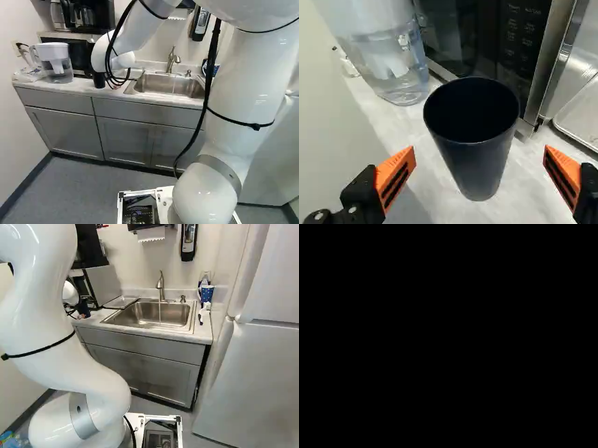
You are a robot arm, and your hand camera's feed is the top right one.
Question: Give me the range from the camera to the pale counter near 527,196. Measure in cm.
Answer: 22.9

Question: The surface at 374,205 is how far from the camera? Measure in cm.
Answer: 12.4

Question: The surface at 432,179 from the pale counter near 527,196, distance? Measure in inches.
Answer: 6.1

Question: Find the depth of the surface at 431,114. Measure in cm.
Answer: 16.7

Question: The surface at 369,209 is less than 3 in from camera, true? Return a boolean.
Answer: false

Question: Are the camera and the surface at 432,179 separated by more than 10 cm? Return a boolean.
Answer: true

